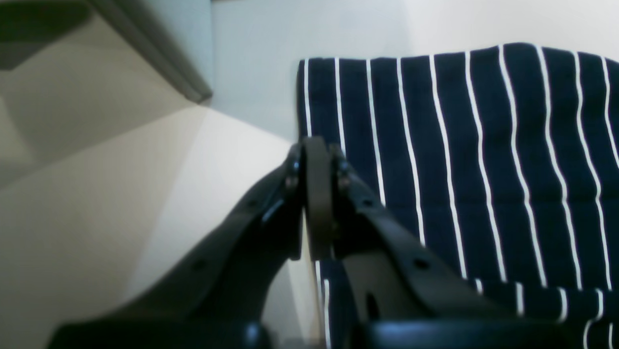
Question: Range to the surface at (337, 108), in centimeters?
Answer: 21.8 centimeters.

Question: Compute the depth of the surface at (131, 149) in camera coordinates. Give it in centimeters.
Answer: 23.2 centimeters.

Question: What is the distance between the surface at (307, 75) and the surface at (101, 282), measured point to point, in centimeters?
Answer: 23.4 centimeters.

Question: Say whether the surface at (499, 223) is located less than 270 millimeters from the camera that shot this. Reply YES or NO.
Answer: YES.

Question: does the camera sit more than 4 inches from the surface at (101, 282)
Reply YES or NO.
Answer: YES.

